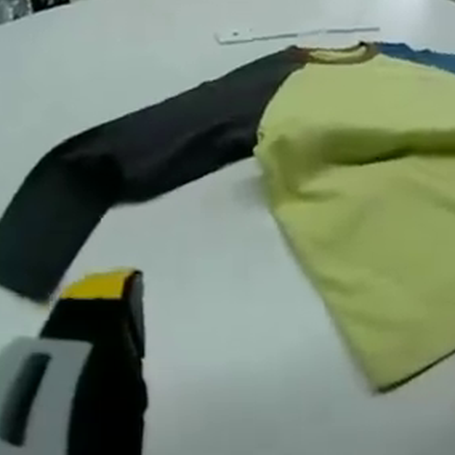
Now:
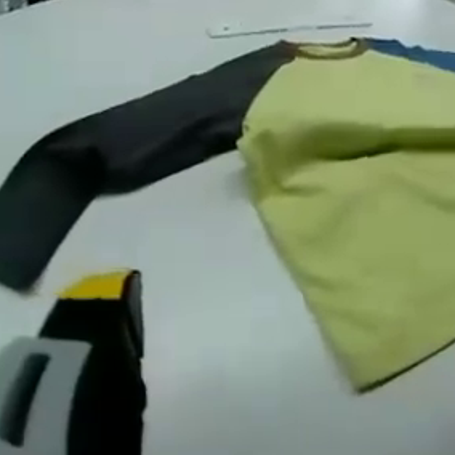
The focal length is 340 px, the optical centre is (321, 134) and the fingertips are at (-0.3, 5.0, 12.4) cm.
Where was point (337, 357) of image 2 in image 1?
[355, 358]
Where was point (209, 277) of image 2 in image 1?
[227, 284]
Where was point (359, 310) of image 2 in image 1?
[376, 312]
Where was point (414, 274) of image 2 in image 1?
[429, 276]
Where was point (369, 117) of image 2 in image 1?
[381, 122]
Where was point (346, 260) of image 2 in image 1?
[363, 263]
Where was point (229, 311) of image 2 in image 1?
[248, 317]
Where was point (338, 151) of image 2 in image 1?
[354, 156]
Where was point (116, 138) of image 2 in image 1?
[130, 146]
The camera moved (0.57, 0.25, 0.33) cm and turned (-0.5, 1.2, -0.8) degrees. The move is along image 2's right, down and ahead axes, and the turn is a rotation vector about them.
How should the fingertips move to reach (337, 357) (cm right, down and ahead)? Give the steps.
In image 1: (355, 358)
Lens distortion: too large to triangulate
Estimated depth ≈ 15.0 cm
Right of the camera ≈ 0.9 cm
Down from the camera ≈ 11.7 cm
Offset = (right, down, depth) - fingertips = (0.9, 11.7, 15.0) - (-0.3, 5.0, 12.4) = (1.2, 6.7, 2.6) cm
Would closing now pinch that exact spot? no
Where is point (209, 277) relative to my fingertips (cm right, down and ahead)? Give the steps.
In image 1: (227, 284)
Lens distortion: too large to triangulate
Estimated depth ≈ 18.2 cm
Right of the camera ≈ -6.7 cm
Down from the camera ≈ 8.6 cm
Offset = (right, down, depth) - fingertips = (-6.7, 8.6, 18.2) - (-0.3, 5.0, 12.4) = (-6.4, 3.6, 5.8) cm
Would closing now pinch that exact spot? no
